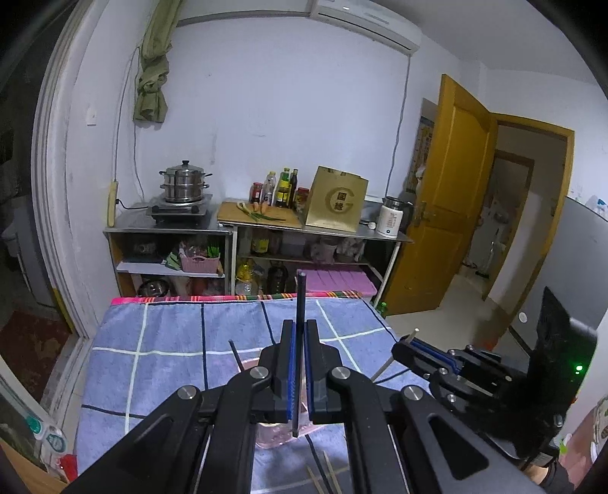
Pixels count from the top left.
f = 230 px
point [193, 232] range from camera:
1041 mm
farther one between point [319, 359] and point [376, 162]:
point [376, 162]
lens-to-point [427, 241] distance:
1551 mm
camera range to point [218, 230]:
1082 mm
